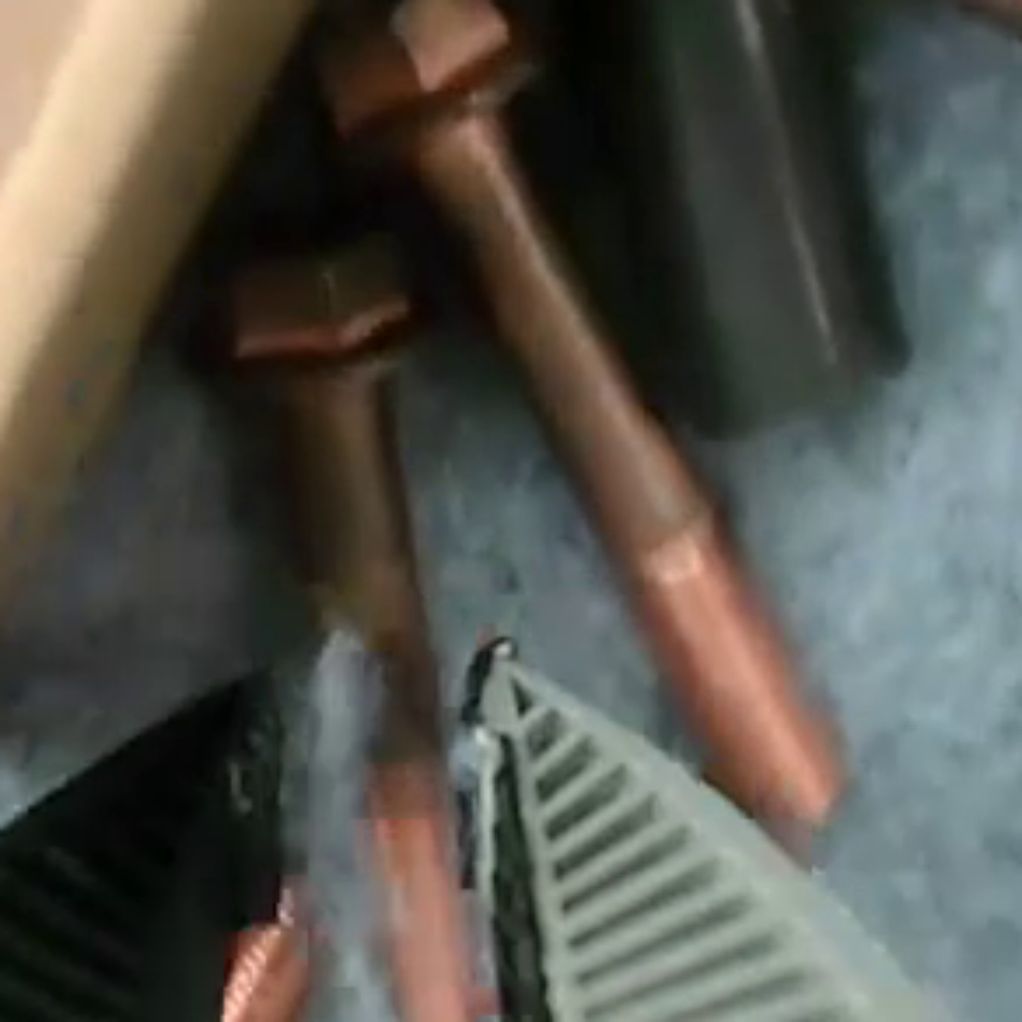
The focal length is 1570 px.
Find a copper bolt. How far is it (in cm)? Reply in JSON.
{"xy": [421, 82], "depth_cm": 11.1}
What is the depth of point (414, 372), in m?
0.132
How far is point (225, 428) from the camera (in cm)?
13.5
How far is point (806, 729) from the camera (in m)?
0.132
